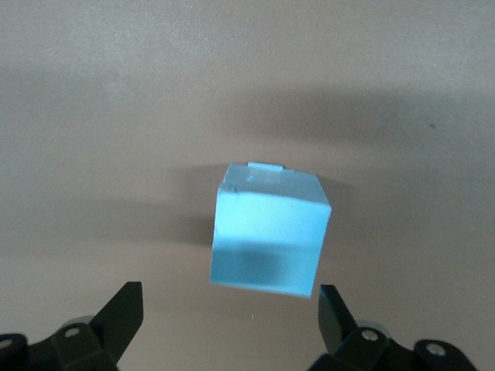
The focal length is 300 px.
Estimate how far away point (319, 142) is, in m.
0.20
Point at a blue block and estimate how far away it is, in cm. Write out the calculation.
Location: (272, 214)
Edge pixels: (215, 220), (324, 235)
Apparent span = √((324 - 215)² + (235 - 220)²) = 110 px
Real span ≈ 5.7 cm
Distance from the camera = focal length · real span / apparent span = 300 · 5.7 / 110 = 15.5 cm
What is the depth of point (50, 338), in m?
0.10
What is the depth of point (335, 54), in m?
0.18
